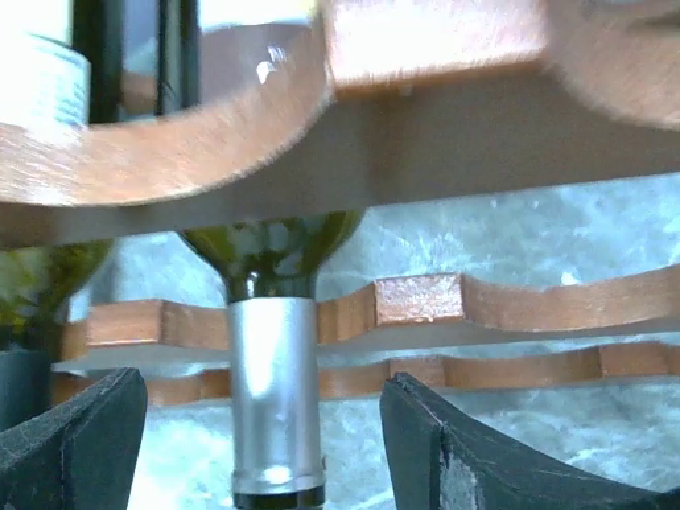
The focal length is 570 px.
Prompt: To list the gold-labelled bottle at pixel (268, 256) ahead of the wine bottle at pixel (4, 73) when naming things across the image from one edge to the other, which edge, left or right, do you begin at?
Response: Right.

Prompt: To bring the gold-labelled bottle at pixel (268, 256) toward the wine bottle at pixel (4, 73), should the gripper drag it leftward in the image?
Response: Yes.

Prompt: With y pointing up, when moving the mouse from the wine bottle at pixel (4, 73) to the gold-labelled bottle at pixel (268, 256), is the vertical offset negative or positive?
Response: Negative.

